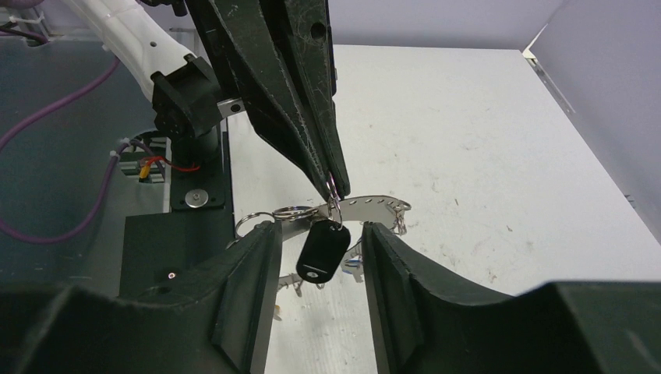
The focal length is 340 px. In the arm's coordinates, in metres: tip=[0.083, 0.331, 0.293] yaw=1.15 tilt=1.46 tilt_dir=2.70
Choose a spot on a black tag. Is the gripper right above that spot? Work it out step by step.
Black tag: pixel (329, 238)
Where the gripper would land: (313, 250)
Gap right in the picture ≈ 0.006 m
Gap up in the picture ≈ 0.005 m
Picture right, in the arm's axes = (cos(yaw), sin(yaw)) = (cos(1.15), sin(1.15)) = (0.408, 0.913)
Picture up, in the arm's axes = (-sin(yaw), cos(yaw)) = (-0.913, 0.408)
Move = gap right × picture right + gap up × picture up = 0.006 × (0.408, 0.913) + 0.005 × (-0.913, 0.408) = (-0.002, 0.008) m
New position = tip + move = (0.083, 0.331) + (-0.002, 0.008) = (0.081, 0.339) m
Length of the move = √((-0.002)² + 0.008²) = 0.008 m
Lined up (within 0.02 m)? 0.008 < 0.02, so yes
